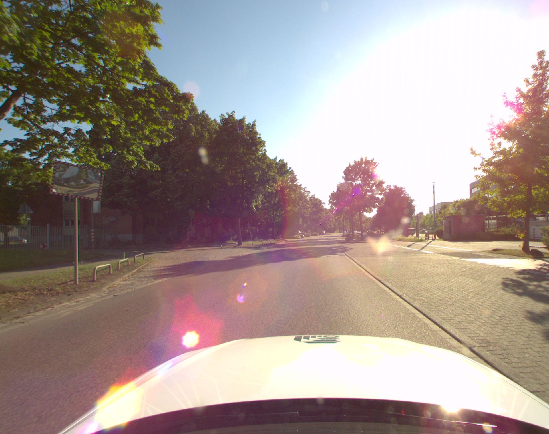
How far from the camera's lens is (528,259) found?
10.0 meters

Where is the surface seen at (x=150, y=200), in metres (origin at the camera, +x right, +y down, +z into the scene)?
(-11.95, -1.57, 29.54)

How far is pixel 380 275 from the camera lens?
910 cm

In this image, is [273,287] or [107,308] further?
[273,287]

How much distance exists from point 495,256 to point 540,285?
23.8 ft

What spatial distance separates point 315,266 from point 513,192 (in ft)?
35.7

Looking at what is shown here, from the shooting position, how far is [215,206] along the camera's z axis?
39062mm

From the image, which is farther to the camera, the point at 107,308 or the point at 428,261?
the point at 428,261

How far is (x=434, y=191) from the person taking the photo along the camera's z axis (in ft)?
110

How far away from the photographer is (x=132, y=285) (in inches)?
372

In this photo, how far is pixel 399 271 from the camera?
955cm

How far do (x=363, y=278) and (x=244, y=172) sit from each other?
63.8 feet

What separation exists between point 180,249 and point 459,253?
21.6 m

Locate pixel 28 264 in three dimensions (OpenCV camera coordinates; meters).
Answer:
(-10.65, 2.09, 13.82)

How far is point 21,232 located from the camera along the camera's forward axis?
81.3 ft

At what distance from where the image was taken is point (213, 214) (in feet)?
135

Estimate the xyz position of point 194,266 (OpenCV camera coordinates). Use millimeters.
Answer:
(-3727, 2380, 13966)

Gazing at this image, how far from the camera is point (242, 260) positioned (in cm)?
1614

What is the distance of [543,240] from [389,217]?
4127cm

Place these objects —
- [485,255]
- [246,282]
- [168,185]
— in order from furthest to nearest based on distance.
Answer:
[168,185] → [485,255] → [246,282]

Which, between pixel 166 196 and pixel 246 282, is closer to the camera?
pixel 246 282

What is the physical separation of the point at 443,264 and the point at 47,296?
42.0 feet

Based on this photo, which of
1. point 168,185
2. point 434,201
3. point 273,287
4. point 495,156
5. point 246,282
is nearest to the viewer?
point 273,287
